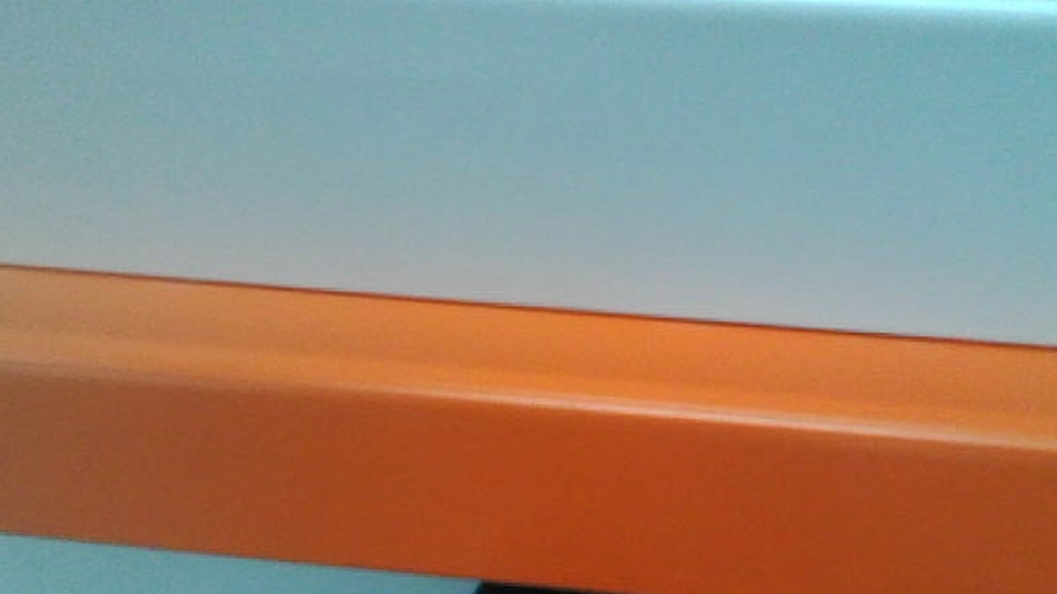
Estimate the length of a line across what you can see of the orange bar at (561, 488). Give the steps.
Real size ≈ 2.9 cm
Edges: (554, 584), (575, 315)
Size in the image = √((575 − 554)² + (584 − 315)²) = 270 px
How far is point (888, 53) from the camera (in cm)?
9.2
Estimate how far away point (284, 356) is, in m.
0.095
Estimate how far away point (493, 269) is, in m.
0.107
